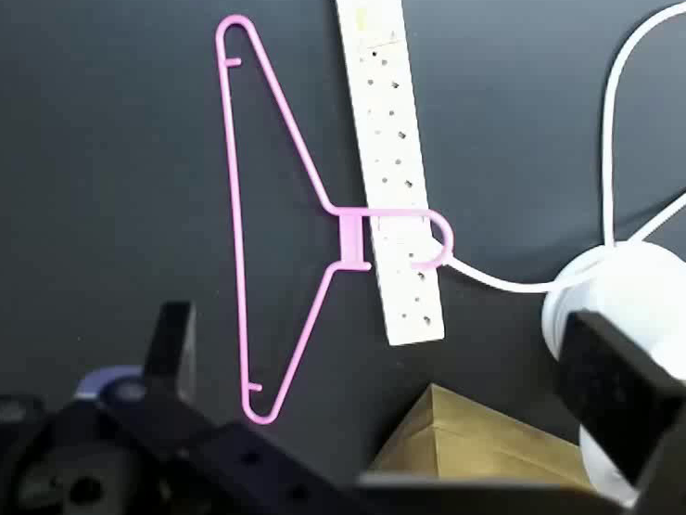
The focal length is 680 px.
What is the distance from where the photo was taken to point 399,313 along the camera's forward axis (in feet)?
2.073

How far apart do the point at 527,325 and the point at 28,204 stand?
1.600ft

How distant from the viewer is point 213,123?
0.604 metres

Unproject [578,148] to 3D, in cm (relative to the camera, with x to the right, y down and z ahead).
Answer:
(20.4, -9.5, 62.9)

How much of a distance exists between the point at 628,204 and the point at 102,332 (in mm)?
504

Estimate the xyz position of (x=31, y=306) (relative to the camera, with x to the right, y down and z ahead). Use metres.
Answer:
(-0.309, 0.049, 0.641)

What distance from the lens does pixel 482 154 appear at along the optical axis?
2.054 feet

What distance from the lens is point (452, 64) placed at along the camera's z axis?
60.4cm

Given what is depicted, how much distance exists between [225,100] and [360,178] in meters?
0.140

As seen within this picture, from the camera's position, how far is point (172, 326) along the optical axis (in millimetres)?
140

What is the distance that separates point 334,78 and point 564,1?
0.198 meters

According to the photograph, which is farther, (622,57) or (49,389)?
(49,389)

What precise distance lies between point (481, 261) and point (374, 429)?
19.8cm

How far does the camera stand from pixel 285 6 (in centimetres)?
58.3

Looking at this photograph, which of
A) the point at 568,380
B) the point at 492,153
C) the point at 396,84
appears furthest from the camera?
the point at 492,153

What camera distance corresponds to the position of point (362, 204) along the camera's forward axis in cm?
63.2

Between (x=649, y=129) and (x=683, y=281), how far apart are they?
0.149 metres

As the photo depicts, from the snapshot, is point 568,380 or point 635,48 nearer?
point 568,380

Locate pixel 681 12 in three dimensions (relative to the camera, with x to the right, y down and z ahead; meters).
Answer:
(0.276, -0.202, 0.603)

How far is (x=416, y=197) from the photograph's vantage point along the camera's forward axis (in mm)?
608

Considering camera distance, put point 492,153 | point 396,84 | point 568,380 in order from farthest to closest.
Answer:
point 492,153 → point 396,84 → point 568,380

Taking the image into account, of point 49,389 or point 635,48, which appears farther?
point 49,389

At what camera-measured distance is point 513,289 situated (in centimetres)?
65.7
